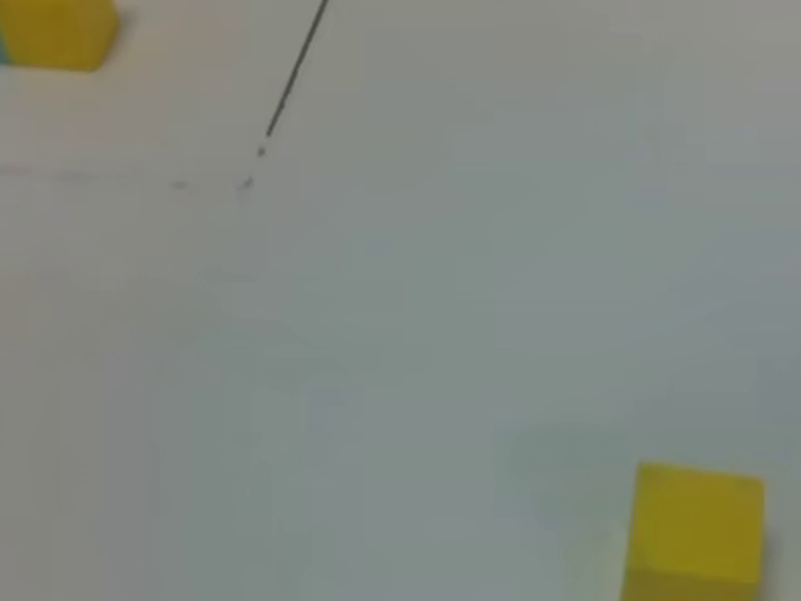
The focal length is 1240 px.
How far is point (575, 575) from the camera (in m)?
0.414
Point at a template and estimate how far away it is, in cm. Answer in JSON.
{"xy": [13, 29], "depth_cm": 56.8}
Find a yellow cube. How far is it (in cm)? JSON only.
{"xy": [695, 550], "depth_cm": 38.0}
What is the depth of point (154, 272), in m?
0.500
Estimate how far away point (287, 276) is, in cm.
50.0
